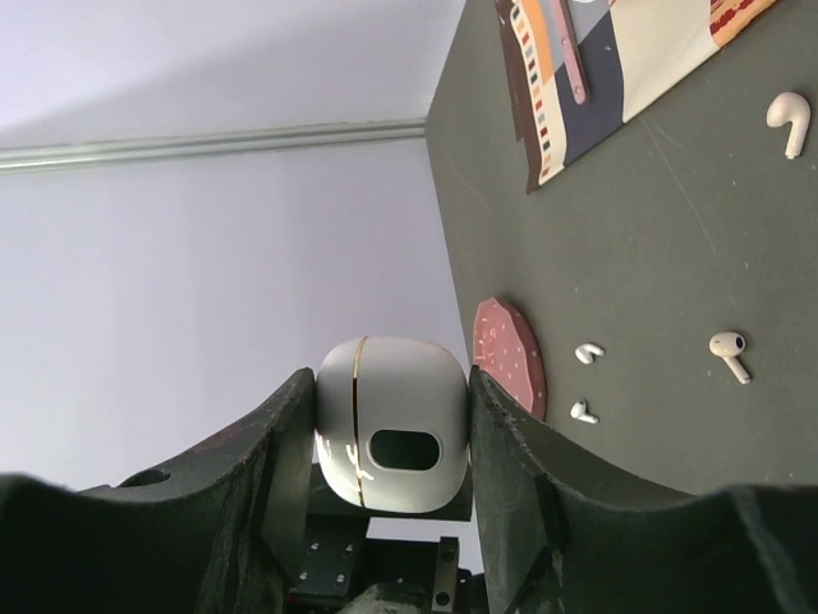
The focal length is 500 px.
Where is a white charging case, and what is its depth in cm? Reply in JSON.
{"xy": [390, 393], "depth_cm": 13.6}
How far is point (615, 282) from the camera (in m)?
0.417
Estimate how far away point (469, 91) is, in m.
0.686
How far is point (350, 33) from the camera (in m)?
0.722
